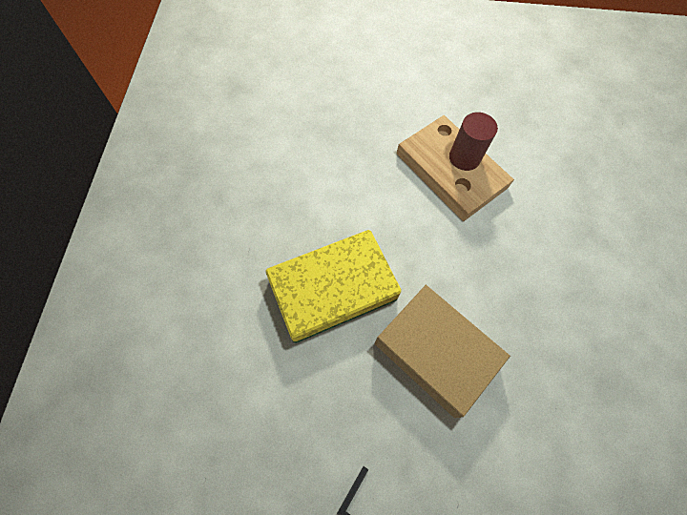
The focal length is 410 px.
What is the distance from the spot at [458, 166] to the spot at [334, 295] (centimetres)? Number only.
20
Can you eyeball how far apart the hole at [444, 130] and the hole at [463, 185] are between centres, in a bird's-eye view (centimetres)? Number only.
7
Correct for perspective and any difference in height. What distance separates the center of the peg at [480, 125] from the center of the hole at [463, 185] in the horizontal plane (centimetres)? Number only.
4
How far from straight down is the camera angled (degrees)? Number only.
23
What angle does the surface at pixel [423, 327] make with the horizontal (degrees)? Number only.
0
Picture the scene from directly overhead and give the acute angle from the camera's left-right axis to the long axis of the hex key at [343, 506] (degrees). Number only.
57
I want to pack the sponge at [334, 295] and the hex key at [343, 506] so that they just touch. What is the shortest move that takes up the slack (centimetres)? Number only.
12
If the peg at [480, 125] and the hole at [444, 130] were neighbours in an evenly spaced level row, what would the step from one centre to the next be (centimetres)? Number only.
4
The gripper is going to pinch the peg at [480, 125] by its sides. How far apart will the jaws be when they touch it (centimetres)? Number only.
3
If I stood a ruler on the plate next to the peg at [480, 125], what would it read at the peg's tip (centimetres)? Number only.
5
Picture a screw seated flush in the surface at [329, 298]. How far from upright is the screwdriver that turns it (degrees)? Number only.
0
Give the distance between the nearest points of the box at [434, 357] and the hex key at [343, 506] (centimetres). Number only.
8
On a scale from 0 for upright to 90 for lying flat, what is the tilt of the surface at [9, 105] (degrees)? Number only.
0
